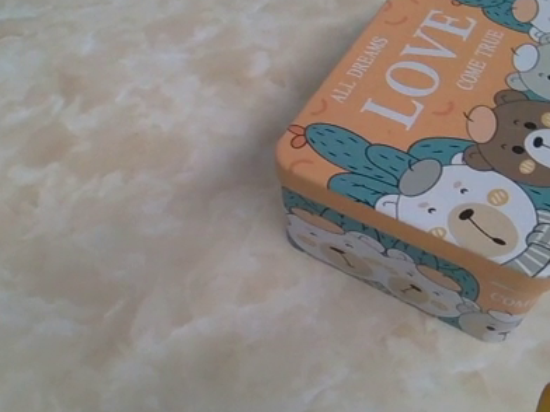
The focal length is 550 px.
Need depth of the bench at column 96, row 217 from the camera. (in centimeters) 32.5 cm
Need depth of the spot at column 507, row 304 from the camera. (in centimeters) 23.2 cm
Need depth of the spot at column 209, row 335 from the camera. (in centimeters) 27.8 cm
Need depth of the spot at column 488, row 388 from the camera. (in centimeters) 25.4 cm
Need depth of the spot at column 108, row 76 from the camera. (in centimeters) 39.5 cm
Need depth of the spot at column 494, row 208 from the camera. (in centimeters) 22.3 cm
